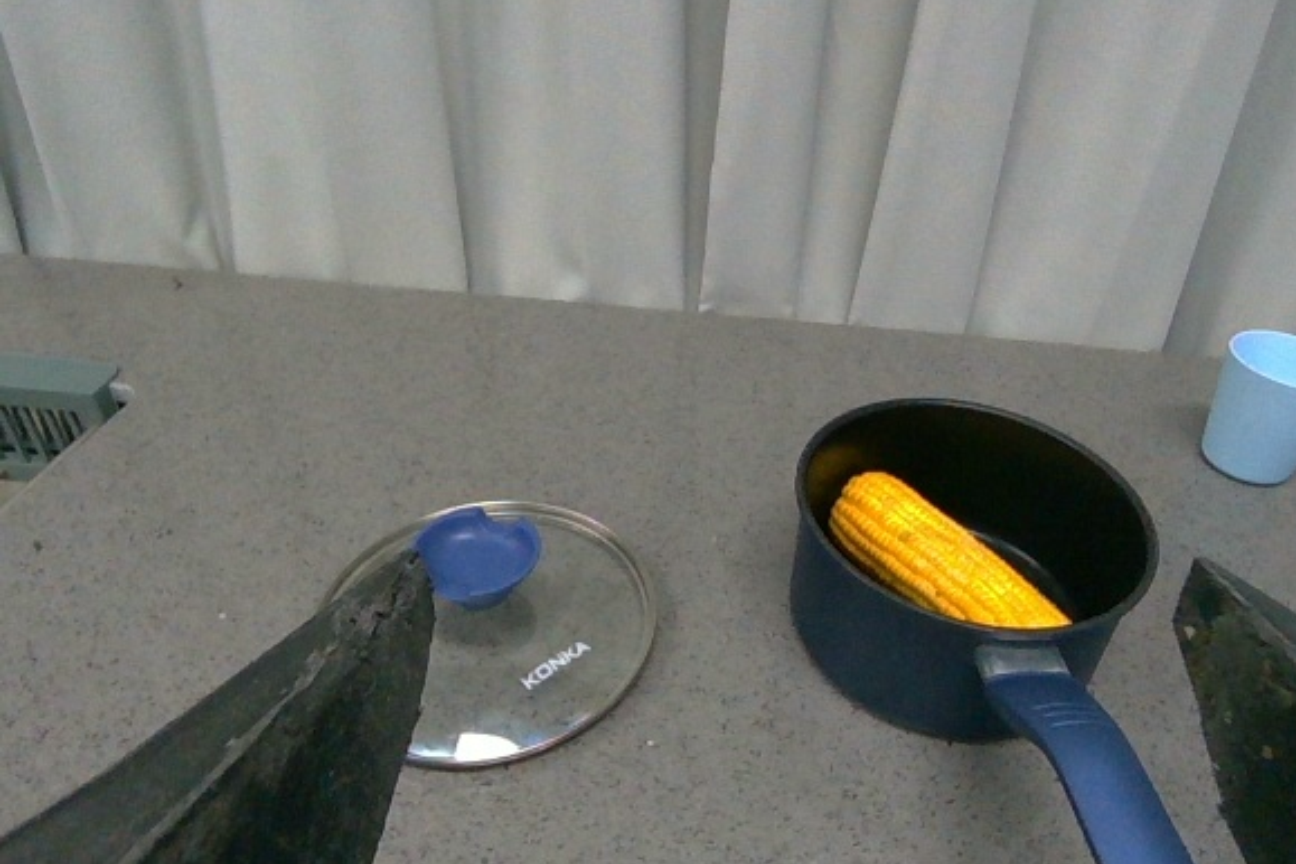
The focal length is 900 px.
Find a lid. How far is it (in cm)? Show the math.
Location: (545, 630)
Opposite edges: (444, 511), (562, 740)
Apparent size = √((562 − 444)² + (740 − 511)²) = 258 px
True size ≈ 12.4 cm
Distance from the camera = focal length × true size / apparent size = 900 × 12.4 / 258 = 43.3 cm
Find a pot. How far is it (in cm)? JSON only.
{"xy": [1032, 491], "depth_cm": 49.0}
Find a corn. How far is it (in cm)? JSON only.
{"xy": [887, 529], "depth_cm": 44.8}
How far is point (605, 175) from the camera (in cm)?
68.2
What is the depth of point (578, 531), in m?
0.513
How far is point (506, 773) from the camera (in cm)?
38.4
